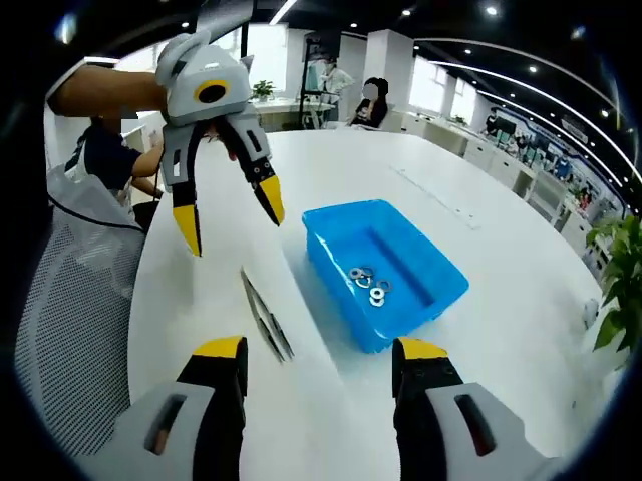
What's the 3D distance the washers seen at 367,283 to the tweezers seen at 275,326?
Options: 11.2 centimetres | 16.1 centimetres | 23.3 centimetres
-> 11.2 centimetres
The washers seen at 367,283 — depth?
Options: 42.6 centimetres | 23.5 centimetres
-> 23.5 centimetres
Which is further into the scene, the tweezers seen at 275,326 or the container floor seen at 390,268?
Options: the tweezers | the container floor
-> the container floor
